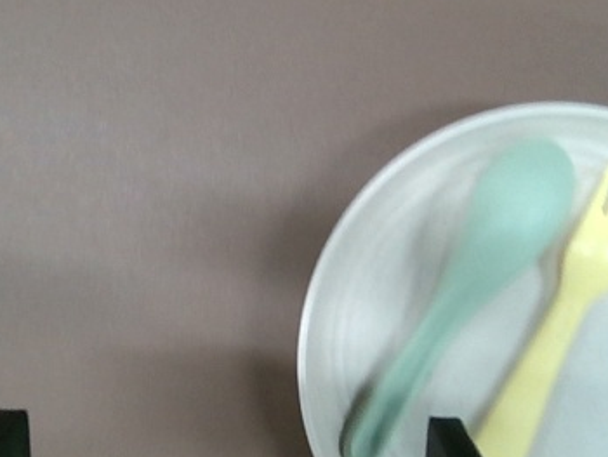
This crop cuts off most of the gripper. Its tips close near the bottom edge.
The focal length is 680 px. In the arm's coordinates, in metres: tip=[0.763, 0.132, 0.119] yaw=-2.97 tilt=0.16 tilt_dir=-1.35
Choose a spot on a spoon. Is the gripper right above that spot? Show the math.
Spoon: at (522, 197)
Where the gripper would land: (250, 368)
Gap right in the picture: about 0.107 m
Gap up in the picture: about 0.068 m
Picture right, in the arm's axes = (cos(yaw), sin(yaw)) = (cos(-2.97), sin(-2.97)) = (-0.985, -0.171)
Picture up, in the arm's axes = (-sin(yaw), cos(yaw)) = (0.171, -0.985)
Move = gap right * picture right + gap up * picture up = 0.107 * (-0.985, -0.171) + 0.068 * (0.171, -0.985) = (-0.094, -0.085) m
New position = tip + move = (0.763, 0.132) + (-0.094, -0.085) = (0.669, 0.047) m
Distance to move = sqrt((-0.094)^2 + (-0.085)^2) = 0.127 m
Lined up (within 0.02 m)? 0.127 >= 0.02, so no
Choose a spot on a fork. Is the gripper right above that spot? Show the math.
Fork: at (603, 249)
Where the gripper would land: (250, 368)
Gap right in the picture: about 0.142 m
Gap up in the picture: about 0.046 m
Picture right, in the arm's axes = (cos(yaw), sin(yaw)) = (cos(-2.97), sin(-2.97)) = (-0.985, -0.171)
Picture up, in the arm's axes = (-sin(yaw), cos(yaw)) = (0.171, -0.985)
Move = gap right * picture right + gap up * picture up = 0.142 * (-0.985, -0.171) + 0.046 * (0.171, -0.985) = (-0.132, -0.070) m
New position = tip + move = (0.763, 0.132) + (-0.132, -0.070) = (0.631, 0.062) m
Distance to move = sqrt((-0.132)^2 + (-0.070)^2) = 0.149 m
Lined up (within 0.02 m)? 0.149 >= 0.02, so no
